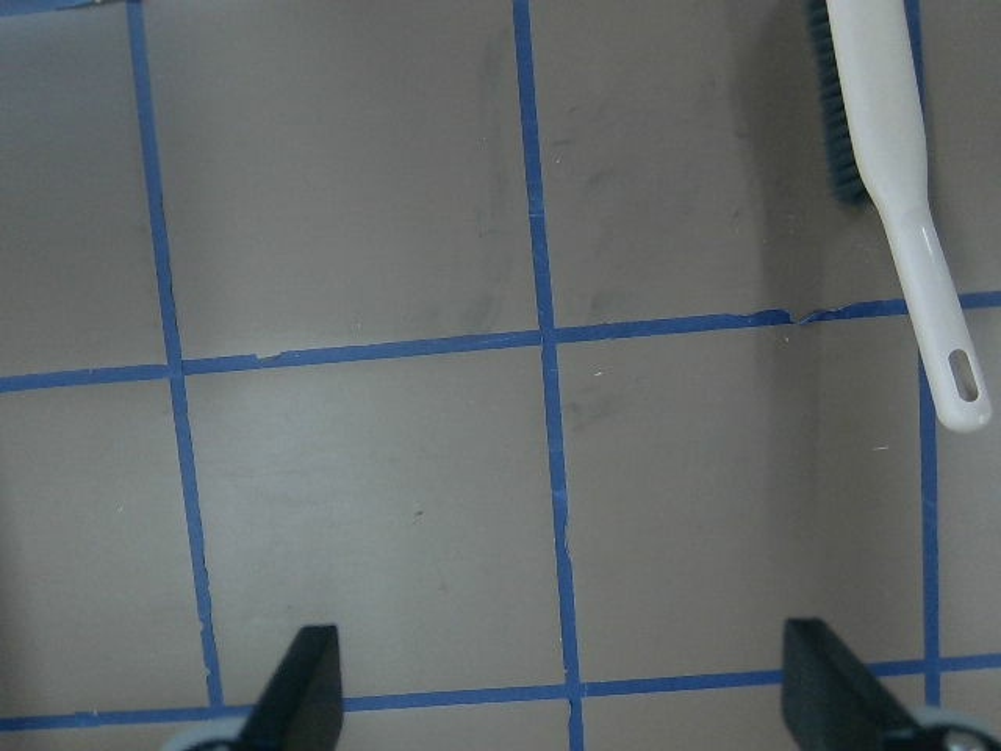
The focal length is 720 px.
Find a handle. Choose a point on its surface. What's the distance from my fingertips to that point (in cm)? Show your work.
Where the fingertips would meet: at (558, 642), depth ≈ 16.0 cm
Handle: at (954, 371), depth ≈ 37.8 cm
Forward = object depth - fingertip depth = 37.8 - 16.0 = 21.8 cm
Right of the fingertips ≈ 22.3 cm
Down from the fingertips ≈ -6.0 cm
Distance = √(forward² + right² + down²) = √(21.8² + 22.3² + (-6.0)²) = 31.8 cm
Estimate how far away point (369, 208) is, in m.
0.462
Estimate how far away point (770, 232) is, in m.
0.455
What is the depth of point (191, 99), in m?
0.458
